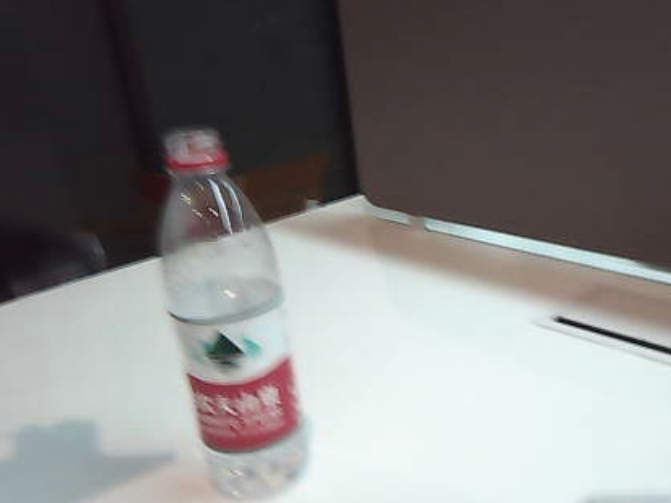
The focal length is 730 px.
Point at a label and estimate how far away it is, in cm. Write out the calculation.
Pixel: (237, 360)
Edges: (192, 389), (290, 370)
Span in the image = sqrt((290 - 192)^2 + (389 - 370)^2) = 100 px
Real span: about 5.8 cm
Depth = focal length * real span / span in the image = 730 * 5.8 / 100 = 42.3 cm
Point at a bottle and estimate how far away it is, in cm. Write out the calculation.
Pixel: (223, 292)
Edges: (194, 130), (260, 494)
Span in the image = sqrt((260 - 194)^2 + (494 - 130)^2) = 370 px
Real span: about 22.5 cm
Depth = focal length * real span / span in the image = 730 * 22.5 / 370 = 44.4 cm
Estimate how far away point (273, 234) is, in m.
0.967
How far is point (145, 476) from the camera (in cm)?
50.1
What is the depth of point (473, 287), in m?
0.769
